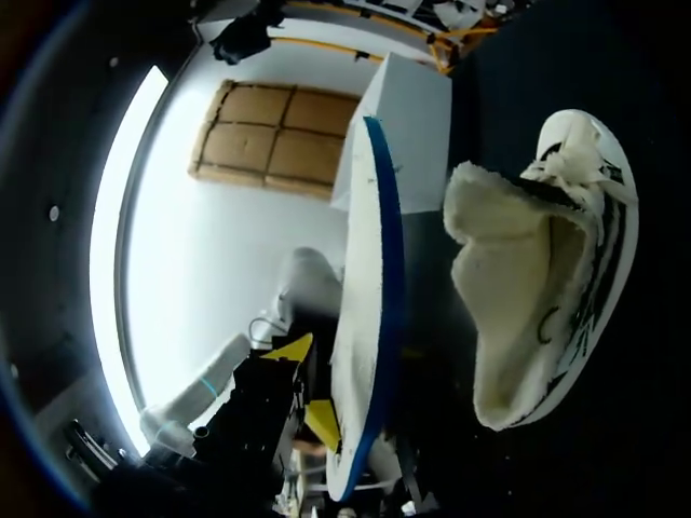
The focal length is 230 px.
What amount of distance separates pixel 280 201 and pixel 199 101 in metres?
1.228

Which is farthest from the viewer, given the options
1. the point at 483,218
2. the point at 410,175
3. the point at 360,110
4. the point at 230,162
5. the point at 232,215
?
the point at 232,215

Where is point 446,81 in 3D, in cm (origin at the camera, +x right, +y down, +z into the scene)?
(19.9, -34.6, 32.1)

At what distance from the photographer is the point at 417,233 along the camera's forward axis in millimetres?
415

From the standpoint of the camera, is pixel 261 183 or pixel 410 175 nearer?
pixel 410 175

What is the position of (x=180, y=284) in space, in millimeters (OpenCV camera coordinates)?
(-1228, 210, 1371)

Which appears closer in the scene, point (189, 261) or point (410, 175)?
point (410, 175)

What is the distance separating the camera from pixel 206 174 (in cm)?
127.1

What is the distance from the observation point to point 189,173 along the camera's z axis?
124.3 centimetres

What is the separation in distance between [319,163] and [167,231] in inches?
48.63

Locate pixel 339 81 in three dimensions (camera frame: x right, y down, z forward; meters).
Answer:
(-0.050, -1.351, 1.391)

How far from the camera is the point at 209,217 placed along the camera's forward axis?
1.391m

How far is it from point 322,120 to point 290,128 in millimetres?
219

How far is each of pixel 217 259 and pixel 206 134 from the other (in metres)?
0.913

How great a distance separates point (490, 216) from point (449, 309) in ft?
0.650

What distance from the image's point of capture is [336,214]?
60.58 inches

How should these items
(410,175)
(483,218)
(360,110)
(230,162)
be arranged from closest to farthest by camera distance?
(483,218) → (410,175) → (360,110) → (230,162)

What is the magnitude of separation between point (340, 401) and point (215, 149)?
1.675 meters

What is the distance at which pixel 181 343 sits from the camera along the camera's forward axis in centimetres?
138.6

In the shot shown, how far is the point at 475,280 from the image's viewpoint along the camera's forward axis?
137mm

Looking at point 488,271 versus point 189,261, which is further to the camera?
point 189,261

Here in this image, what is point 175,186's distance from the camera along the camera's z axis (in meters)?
1.320

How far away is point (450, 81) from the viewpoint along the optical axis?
0.323m
